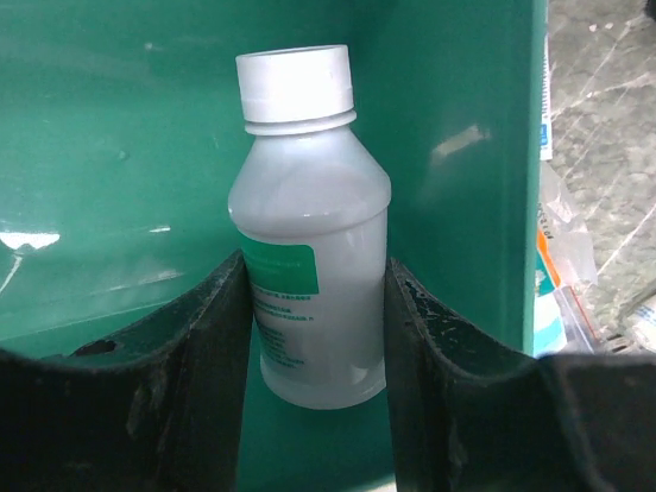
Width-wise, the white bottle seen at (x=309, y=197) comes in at 3.9 centimetres.
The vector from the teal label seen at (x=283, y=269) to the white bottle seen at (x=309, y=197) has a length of 2.0 centimetres.
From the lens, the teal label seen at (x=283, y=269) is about 11.8 centimetres away.
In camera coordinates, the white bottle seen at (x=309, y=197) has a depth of 11.2 centimetres.
